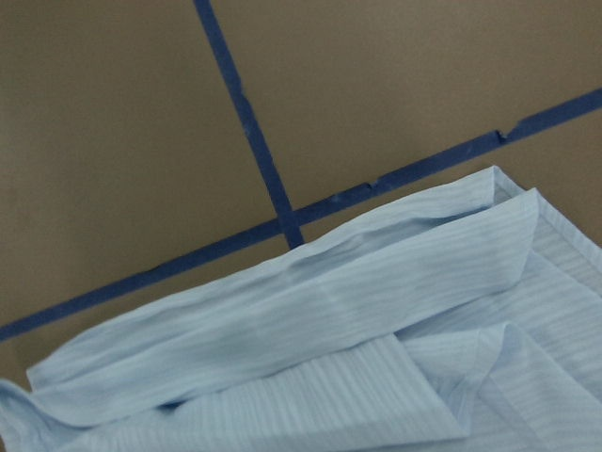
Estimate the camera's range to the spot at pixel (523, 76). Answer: 9.1 inches
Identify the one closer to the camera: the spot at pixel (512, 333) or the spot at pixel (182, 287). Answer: the spot at pixel (512, 333)
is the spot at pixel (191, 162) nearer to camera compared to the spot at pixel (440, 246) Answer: no
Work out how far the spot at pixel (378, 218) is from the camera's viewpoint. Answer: 9.4 inches
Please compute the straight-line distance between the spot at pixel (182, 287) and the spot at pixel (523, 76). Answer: 9.0 inches
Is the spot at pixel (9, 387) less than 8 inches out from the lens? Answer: no
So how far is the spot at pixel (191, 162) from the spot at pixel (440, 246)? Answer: 6.1 inches
